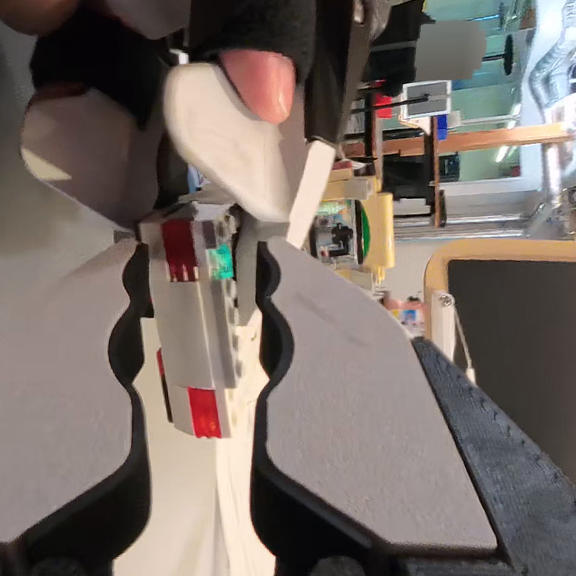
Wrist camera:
How far from the camera would you say pixel (232, 429) is, in centimeters? Answer in JSON.
Answer: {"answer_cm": 15.6}
Depth comparison between pixel (239, 501) and pixel (267, 530): which is farther? Answer in JSON.
Answer: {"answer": "pixel (239, 501)"}
which one is more distant pixel (71, 332) or pixel (250, 257)
Answer in JSON.
Answer: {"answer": "pixel (250, 257)"}
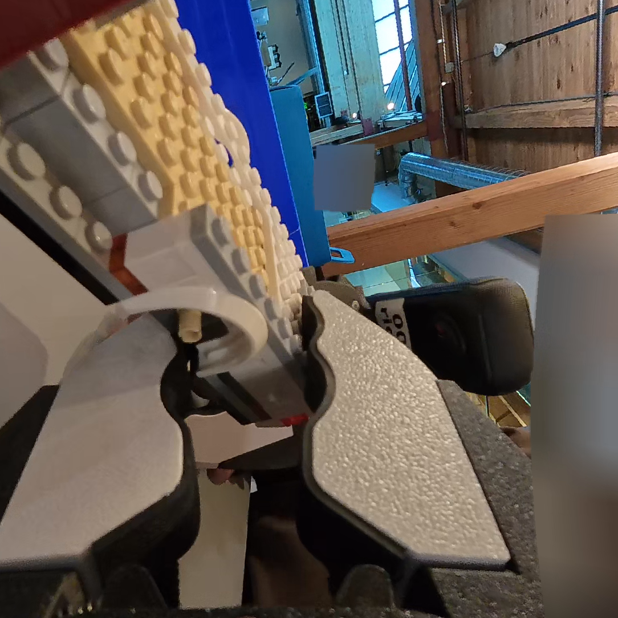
How far from the camera would you say pixel (167, 124) is, in centimeters? Answer in JSON.
Answer: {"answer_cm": 8.2}
which one is more distant pixel (511, 186) or pixel (94, 406)
Answer in JSON.
Answer: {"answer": "pixel (511, 186)"}
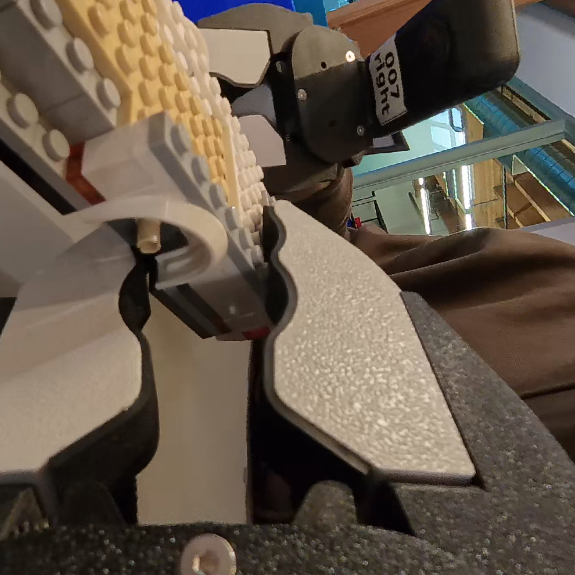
How far from the camera would you say pixel (126, 337) is, in centimeters? Answer in JSON.
Answer: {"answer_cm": 8.1}
which one is more distant pixel (205, 367) or pixel (492, 294)
Answer in JSON.
Answer: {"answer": "pixel (492, 294)"}
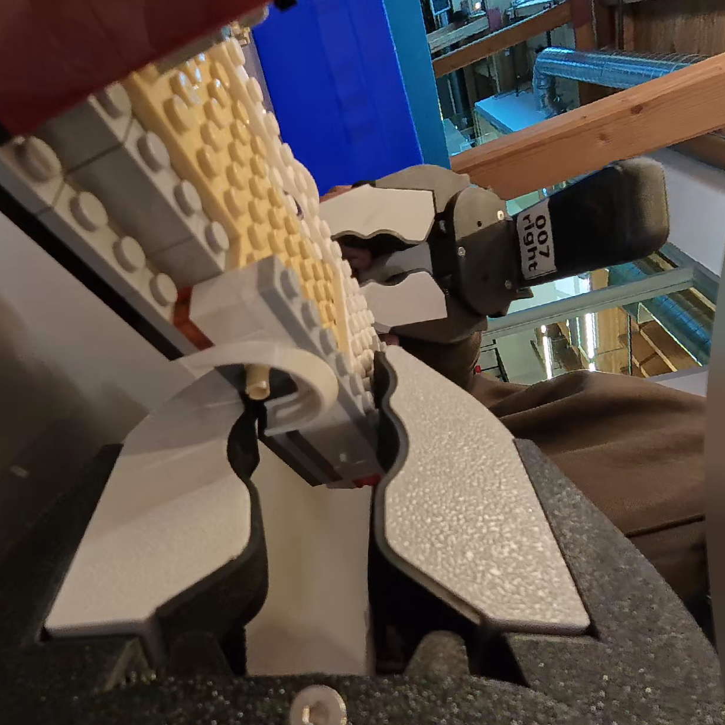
How far from the camera would you say pixel (327, 666) is, in centimeters? Answer in JSON.
Answer: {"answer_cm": 22.0}
which one is more distant pixel (552, 635) or pixel (269, 168)
Answer in JSON.
Answer: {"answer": "pixel (269, 168)"}
